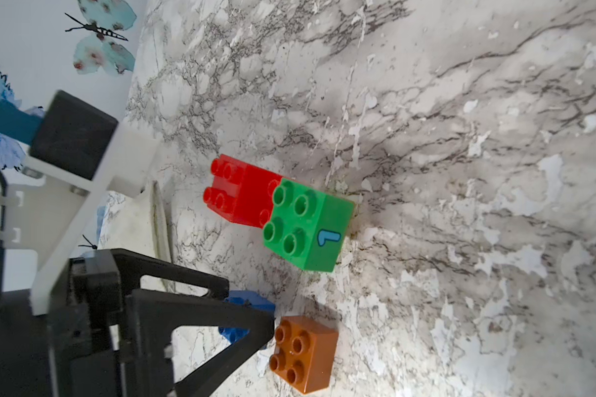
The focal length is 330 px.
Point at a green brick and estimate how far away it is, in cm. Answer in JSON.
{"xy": [306, 229], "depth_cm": 13.9}
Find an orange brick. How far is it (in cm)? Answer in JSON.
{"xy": [301, 354], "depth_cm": 18.0}
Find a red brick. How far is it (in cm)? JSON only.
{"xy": [241, 193], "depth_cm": 17.4}
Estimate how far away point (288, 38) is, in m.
0.264
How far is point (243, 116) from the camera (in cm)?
29.5
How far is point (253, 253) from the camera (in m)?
0.259
